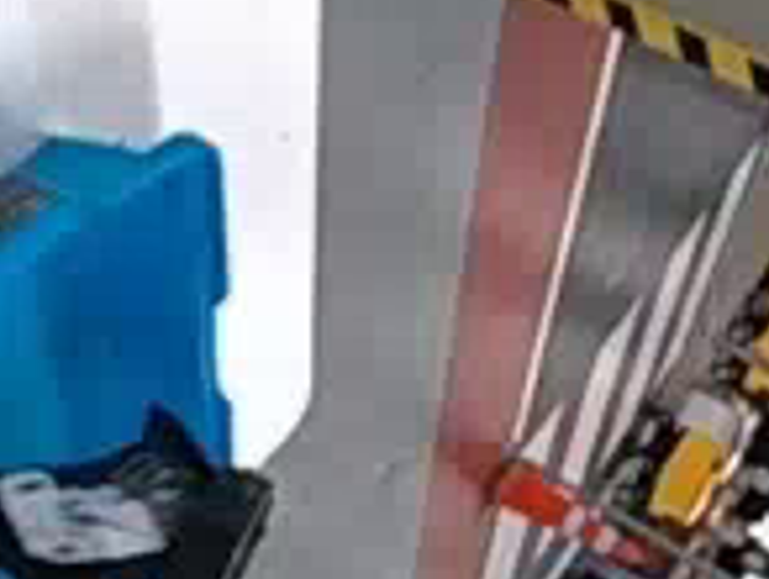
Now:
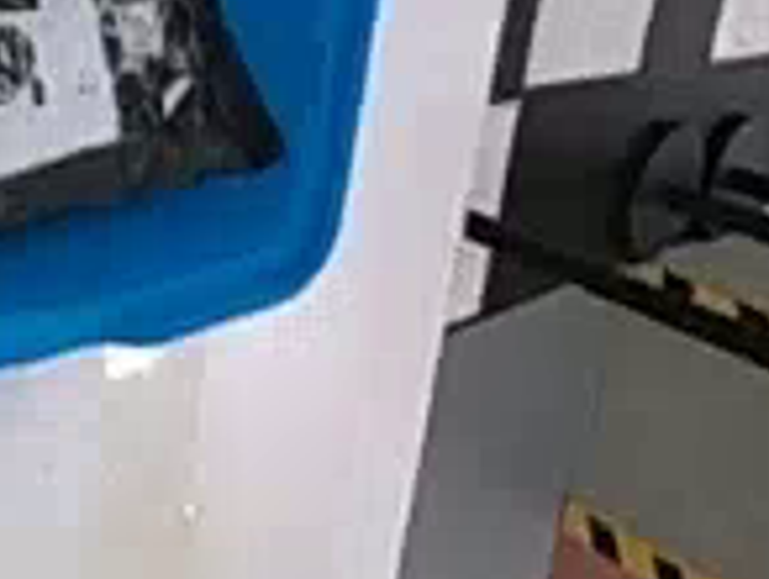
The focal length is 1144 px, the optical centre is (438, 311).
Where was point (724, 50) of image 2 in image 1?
out of view
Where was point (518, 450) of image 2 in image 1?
out of view
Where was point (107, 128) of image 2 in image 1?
out of view
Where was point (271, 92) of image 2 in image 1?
out of view
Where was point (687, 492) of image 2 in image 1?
out of view
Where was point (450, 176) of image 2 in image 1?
out of view
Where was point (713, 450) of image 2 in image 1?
out of view
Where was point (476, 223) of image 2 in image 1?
out of view
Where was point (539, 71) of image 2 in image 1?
out of view
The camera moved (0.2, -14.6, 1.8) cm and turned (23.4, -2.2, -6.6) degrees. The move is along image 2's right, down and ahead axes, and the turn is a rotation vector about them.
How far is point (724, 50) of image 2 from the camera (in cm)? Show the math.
Match in image 1: out of view, so can't triangulate
Depth: about 257.6 cm
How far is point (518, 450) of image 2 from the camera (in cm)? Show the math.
Match in image 1: out of view, so can't triangulate
Depth: about 252.1 cm
